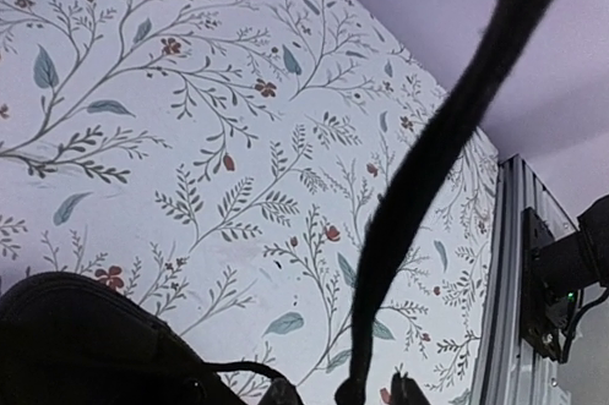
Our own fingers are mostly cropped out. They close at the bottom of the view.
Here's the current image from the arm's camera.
sideways + vertical offset from gripper axis to the floral cloth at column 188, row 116

left 93 mm / up 22 mm

Along the gripper's pointing direction, how far is the fingertip plane from the floral cloth?

168 mm

